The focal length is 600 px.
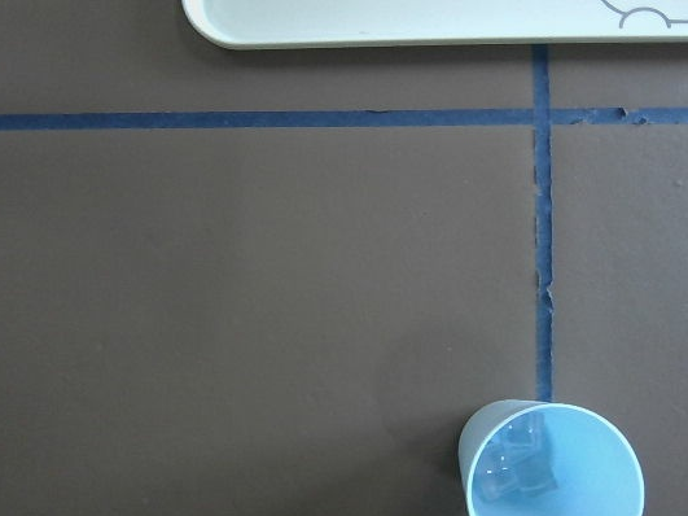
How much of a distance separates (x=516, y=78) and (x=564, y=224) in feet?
0.303

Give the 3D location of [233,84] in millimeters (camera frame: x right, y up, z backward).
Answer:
(-67, 105, -368)

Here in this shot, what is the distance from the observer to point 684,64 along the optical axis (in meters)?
0.364

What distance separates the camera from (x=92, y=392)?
0.352 meters

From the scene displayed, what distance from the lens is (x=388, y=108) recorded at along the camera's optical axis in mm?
365

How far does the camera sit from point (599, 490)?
291 mm

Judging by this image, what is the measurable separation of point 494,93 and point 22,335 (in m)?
0.316

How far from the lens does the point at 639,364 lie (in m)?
0.348

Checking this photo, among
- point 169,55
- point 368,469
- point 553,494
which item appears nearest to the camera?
point 553,494

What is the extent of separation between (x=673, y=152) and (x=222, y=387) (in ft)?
0.984

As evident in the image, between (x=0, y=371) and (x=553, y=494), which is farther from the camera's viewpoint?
(x=0, y=371)

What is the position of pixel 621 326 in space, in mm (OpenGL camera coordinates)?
(161, -40, -351)

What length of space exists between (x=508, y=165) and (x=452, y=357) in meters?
0.118

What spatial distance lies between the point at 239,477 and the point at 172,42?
0.866 ft

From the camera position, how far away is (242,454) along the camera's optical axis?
347 mm

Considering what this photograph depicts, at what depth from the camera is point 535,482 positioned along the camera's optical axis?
336 mm

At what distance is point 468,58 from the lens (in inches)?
14.44

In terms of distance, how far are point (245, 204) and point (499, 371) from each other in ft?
0.587

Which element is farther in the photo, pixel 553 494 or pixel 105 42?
pixel 105 42

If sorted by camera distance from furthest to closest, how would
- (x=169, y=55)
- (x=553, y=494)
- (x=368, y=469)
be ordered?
1. (x=169, y=55)
2. (x=368, y=469)
3. (x=553, y=494)

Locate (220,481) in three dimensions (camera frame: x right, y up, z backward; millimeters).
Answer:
(-71, -130, -346)

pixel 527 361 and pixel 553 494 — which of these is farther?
pixel 527 361

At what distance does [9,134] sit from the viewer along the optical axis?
0.367 meters
